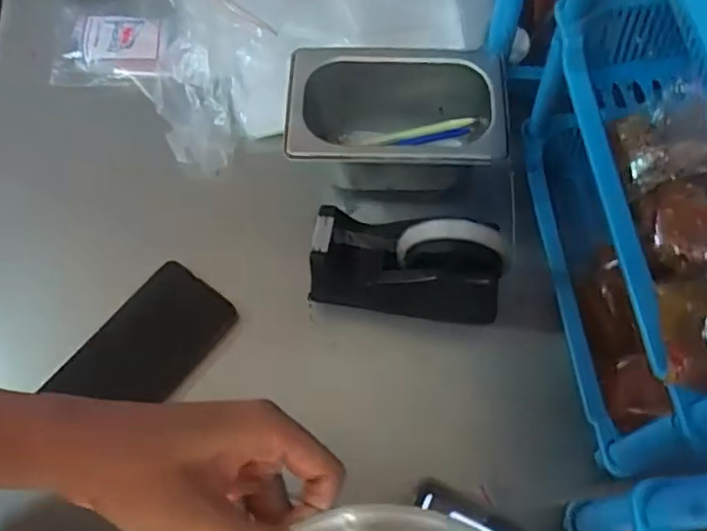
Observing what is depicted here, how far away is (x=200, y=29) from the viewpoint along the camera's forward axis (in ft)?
2.008

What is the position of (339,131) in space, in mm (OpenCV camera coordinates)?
(-11, -121, 573)

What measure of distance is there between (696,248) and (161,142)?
47.1 cm

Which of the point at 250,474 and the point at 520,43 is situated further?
the point at 520,43

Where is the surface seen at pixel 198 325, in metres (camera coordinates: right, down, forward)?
(-0.126, 0.049, 0.533)

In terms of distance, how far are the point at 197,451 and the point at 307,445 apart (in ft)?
0.169

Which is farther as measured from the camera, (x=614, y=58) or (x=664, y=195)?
(x=614, y=58)

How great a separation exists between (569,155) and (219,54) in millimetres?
348

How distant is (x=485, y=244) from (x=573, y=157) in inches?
6.87

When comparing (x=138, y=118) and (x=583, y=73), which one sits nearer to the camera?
(x=583, y=73)

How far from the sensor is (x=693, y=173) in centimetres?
37.5

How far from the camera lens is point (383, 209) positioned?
60.1 cm

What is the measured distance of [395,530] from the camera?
1.023 feet

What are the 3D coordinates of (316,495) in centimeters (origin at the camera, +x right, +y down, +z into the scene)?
(-1.7, 11.1, 30.7)

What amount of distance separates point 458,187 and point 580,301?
148 millimetres

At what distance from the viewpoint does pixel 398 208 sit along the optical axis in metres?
0.599

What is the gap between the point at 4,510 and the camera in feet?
1.610

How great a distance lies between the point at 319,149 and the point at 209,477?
0.279 metres

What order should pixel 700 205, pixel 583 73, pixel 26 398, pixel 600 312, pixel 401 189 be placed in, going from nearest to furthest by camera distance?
pixel 26 398 < pixel 700 205 < pixel 583 73 < pixel 600 312 < pixel 401 189

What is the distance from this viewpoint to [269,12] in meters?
0.620

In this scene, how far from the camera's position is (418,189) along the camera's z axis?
22.45 inches

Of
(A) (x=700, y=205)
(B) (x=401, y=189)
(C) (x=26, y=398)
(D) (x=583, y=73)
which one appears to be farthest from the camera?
(B) (x=401, y=189)

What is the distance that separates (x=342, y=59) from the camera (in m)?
0.528
